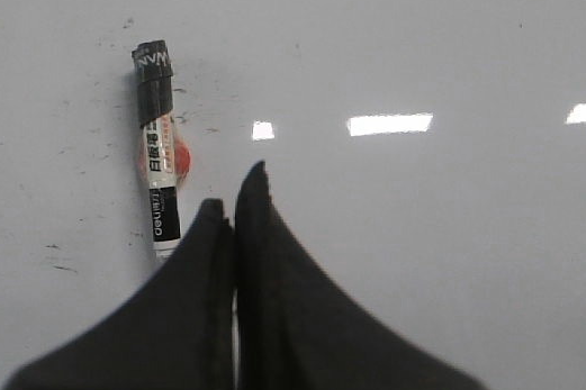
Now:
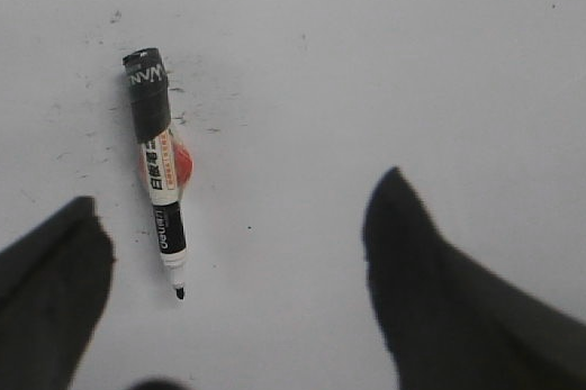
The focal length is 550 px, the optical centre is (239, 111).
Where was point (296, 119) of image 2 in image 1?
[290, 122]
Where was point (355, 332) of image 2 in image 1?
hidden
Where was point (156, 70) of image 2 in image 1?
[162, 56]
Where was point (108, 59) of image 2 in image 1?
[118, 60]
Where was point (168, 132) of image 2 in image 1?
[169, 117]
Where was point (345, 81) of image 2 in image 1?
[336, 87]
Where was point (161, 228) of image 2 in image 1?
[156, 213]
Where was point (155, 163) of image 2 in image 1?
[155, 144]
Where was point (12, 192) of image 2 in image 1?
[11, 187]
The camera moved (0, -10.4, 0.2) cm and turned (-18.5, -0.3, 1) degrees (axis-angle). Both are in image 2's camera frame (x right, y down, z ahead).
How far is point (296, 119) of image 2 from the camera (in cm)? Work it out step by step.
Match in image 1: (290, 122)
Lens distortion: small
Corrected for the turn = (290, 122) rotated by (18.5, 0.3, -1) degrees = (294, -62)
Shift in y = -62 - 119 = -181 px
Pixels from centre = -62 - 111 = -173 px
Depth = (focal length · move down - pixels from centre · move ahead) / shift = (550 · (-10.4) - (-173) · 0.2) / (-181) = (-5720 - (-34.6)) / (-181) = -5685.4 / (-181) = 31.4 cm
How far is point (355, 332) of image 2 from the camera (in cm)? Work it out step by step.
Match in image 1: hidden, so can't triangulate
Depth by eye ≈ 34.6 cm
